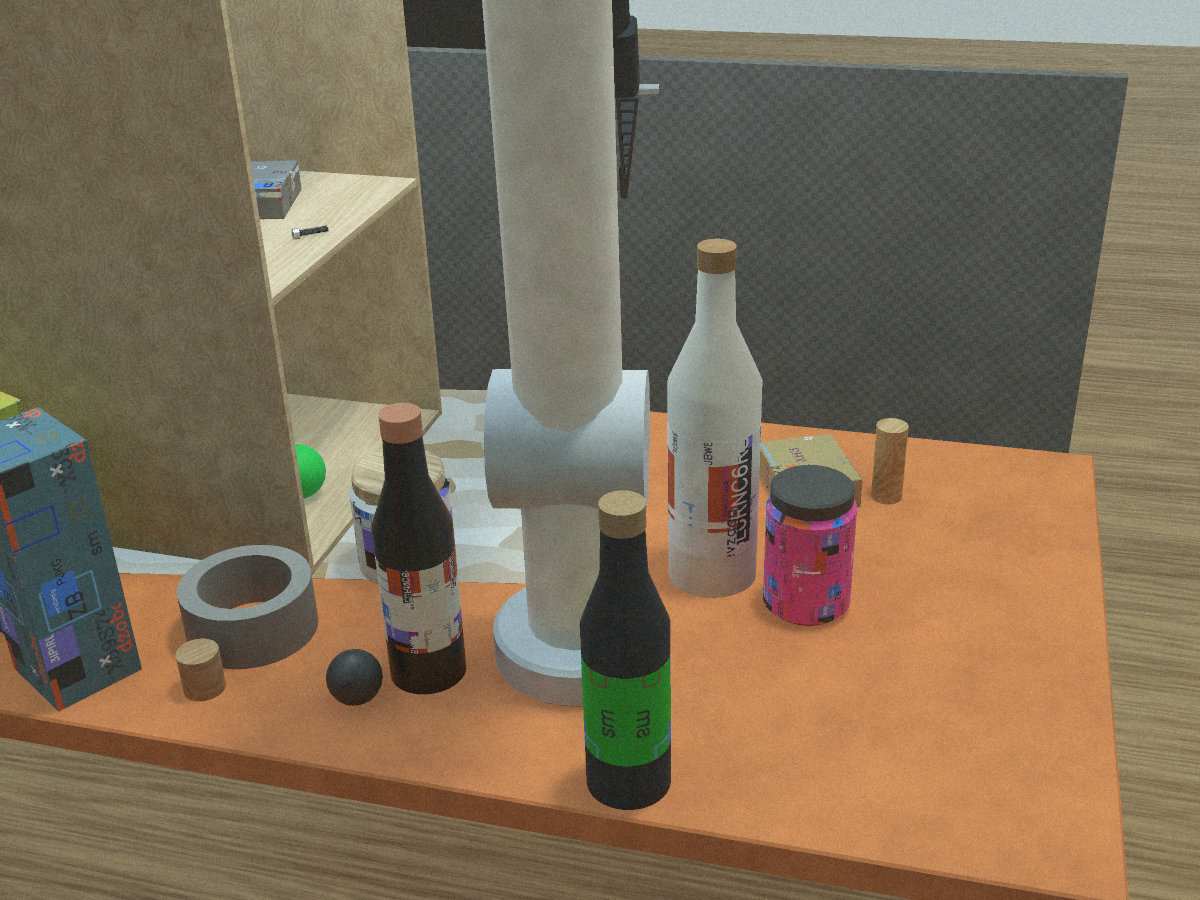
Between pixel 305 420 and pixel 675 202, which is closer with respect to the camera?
pixel 305 420

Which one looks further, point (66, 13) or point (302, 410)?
point (302, 410)

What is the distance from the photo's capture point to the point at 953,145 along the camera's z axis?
1600mm

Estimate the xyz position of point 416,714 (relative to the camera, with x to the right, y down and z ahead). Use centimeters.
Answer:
(-13.9, 20.1, 105.2)

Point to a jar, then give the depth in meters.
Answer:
(809, 544), 1.089 meters

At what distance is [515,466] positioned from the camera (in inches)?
38.15

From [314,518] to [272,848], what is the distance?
671 millimetres

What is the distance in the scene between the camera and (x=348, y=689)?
3.409 feet

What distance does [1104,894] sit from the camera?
2.893 feet

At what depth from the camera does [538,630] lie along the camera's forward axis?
1067mm

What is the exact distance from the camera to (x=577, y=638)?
1.053 metres

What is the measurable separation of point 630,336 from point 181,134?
0.873 meters

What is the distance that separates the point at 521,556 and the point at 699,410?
244mm

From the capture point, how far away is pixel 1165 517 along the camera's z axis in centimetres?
237.8

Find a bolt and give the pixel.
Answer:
[308, 231]

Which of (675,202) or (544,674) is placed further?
(675,202)

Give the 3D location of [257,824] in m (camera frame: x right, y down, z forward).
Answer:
(-0.445, 0.487, 1.804)

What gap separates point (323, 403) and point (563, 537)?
1.845ft

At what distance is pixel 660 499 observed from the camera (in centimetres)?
131.2
